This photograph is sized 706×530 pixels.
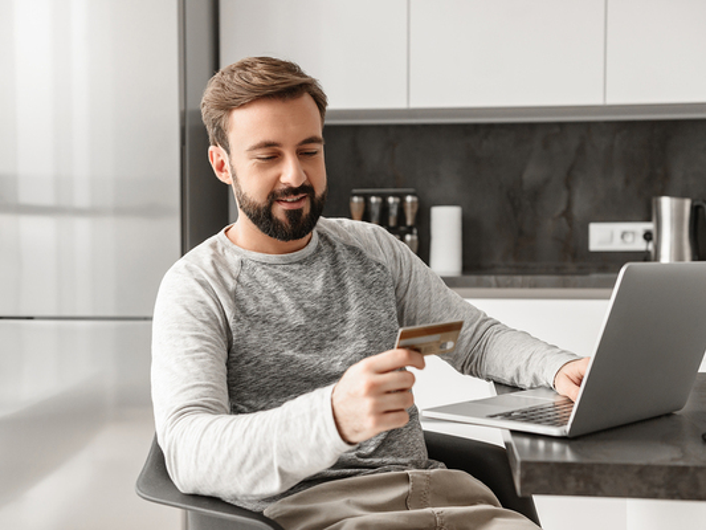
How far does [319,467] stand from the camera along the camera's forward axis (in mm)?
859

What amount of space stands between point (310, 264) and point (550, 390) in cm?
45

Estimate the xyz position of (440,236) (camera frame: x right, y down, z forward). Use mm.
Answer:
(338, -110, 2882)

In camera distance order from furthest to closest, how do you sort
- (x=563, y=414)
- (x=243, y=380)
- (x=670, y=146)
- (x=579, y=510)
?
(x=670, y=146)
(x=579, y=510)
(x=243, y=380)
(x=563, y=414)

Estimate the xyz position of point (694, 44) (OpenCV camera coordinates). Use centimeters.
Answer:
(116, -75, 253)

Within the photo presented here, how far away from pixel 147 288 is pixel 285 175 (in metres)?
1.30

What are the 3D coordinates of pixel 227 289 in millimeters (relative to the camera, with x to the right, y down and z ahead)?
(-202, 39, 1194)

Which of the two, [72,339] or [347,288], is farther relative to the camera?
[72,339]

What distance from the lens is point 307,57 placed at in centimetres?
265

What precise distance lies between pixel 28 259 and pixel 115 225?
0.31 meters

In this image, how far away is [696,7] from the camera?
252cm

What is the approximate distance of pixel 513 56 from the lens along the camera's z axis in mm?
2588

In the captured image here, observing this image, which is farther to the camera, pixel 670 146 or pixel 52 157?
pixel 670 146

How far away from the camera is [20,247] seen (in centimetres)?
239

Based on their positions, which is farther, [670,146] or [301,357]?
[670,146]

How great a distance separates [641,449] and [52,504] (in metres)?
2.14

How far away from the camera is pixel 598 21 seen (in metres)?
2.56

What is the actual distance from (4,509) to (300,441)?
6.50 ft

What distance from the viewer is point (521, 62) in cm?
259

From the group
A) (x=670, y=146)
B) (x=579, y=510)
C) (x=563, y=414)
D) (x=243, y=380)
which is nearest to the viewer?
(x=563, y=414)

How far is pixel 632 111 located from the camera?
2.79m

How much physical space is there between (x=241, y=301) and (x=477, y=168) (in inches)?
80.1

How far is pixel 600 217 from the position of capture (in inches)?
118
